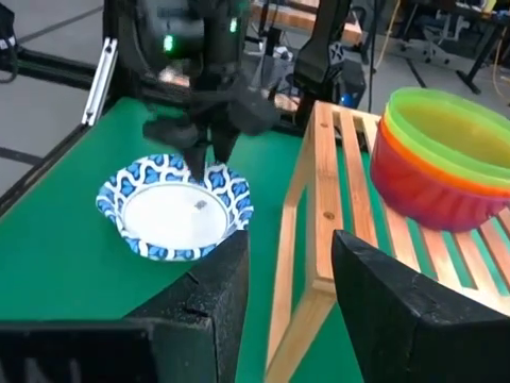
- Say the move that gets the fingers lined up with the green bowl at (453, 129). Use a full sentence.
- Before approaching the green bowl at (453, 129), the arm must first move 0.151 m to the right and 0.001 m up.
- Please estimate how far the green bowl at (453, 129) lies ahead of the gripper tips along its pointing axis. Use a full sentence.
- The forward offset of the green bowl at (453, 129) from the gripper's fingertips along the gripper's pointing direction is 0.203 m.
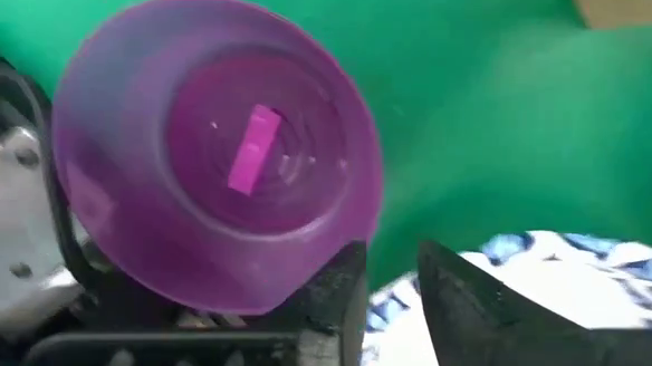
- Say the move that gets the fingers lined up with the purple bowl at (219, 159). Use a full sentence.
- Before approaching the purple bowl at (219, 159), the arm must first move 0.076 m to the left and 0.012 m up.
- Please estimate how far the purple bowl at (219, 159) lies ahead of the gripper tips along its pointing axis. Use a full sentence.
- The forward offset of the purple bowl at (219, 159) from the gripper's fingertips along the gripper's pointing direction is 0.066 m.
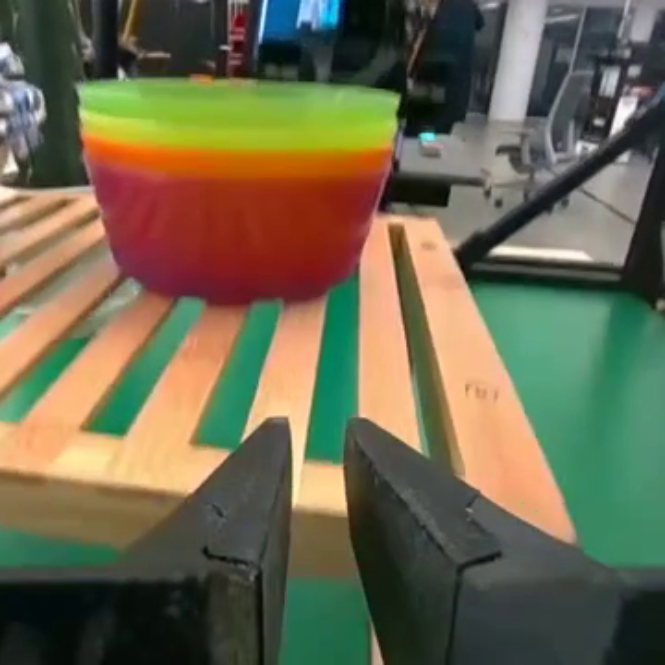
- Say the move that gets the fingers lined up with the green bowl at (235, 113). Use a full sentence.
- Before approaching the green bowl at (235, 113), the arm must first move 0.019 m to the left and 0.058 m up.
- Please estimate how far the green bowl at (235, 113) lies ahead of the gripper tips along its pointing axis. Use a full sentence.
- The forward offset of the green bowl at (235, 113) from the gripper's fingertips along the gripper's pointing direction is 0.099 m.
